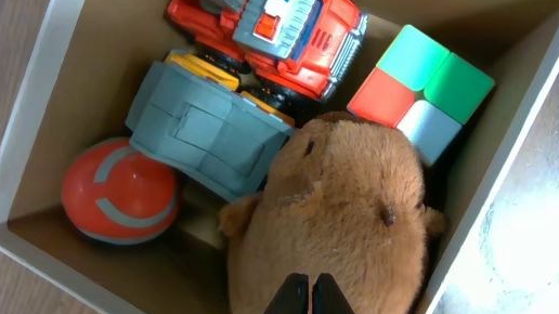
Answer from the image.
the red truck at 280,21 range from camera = 15.9 centimeters
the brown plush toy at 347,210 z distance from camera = 12.8 centimeters
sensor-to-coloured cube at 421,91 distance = 16.5 centimeters
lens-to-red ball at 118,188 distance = 17.4 centimeters
